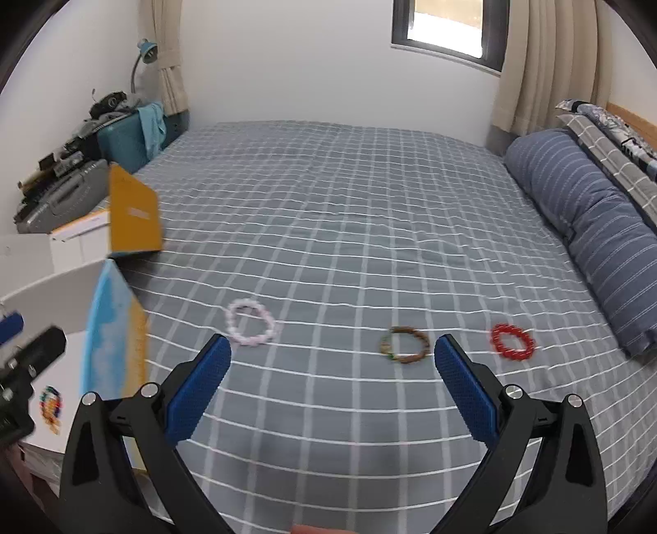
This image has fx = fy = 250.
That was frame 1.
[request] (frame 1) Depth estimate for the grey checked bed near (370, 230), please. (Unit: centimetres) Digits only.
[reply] 49.4
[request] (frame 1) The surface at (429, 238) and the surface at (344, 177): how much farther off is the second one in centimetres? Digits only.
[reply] 18.1
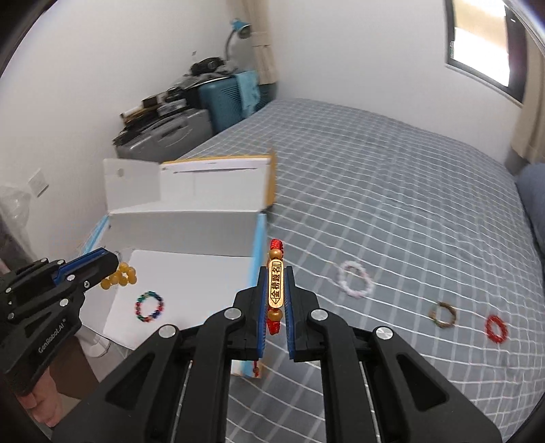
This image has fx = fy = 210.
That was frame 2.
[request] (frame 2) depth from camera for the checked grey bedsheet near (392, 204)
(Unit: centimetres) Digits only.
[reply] 51.3
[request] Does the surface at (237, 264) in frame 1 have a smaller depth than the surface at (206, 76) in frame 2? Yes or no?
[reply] yes
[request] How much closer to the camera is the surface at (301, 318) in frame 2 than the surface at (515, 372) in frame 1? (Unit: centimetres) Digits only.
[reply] 18.0
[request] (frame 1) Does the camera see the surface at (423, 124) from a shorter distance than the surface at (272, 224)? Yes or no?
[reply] no
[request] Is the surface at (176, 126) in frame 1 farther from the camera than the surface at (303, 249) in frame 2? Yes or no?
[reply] yes
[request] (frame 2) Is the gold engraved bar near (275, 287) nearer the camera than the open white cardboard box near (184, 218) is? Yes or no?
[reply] yes
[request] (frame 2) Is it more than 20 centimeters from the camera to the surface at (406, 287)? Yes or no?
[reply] yes
